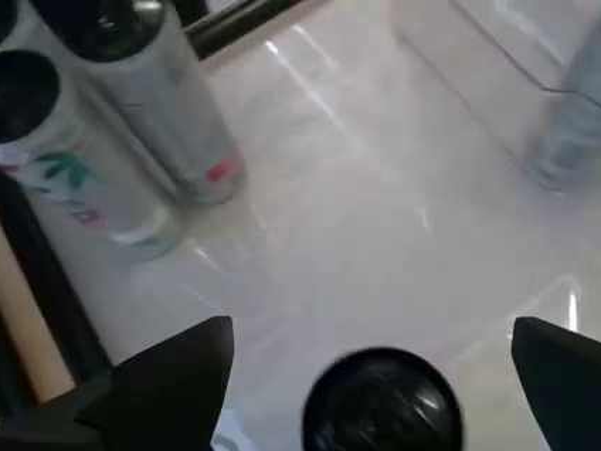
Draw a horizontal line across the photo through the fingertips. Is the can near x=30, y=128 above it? yes
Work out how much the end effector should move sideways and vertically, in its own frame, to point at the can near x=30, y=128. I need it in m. 0.147 m to the left, then 0.041 m up
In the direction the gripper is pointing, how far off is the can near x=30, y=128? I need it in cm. 11.3 cm
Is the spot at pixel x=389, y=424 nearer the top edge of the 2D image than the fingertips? no
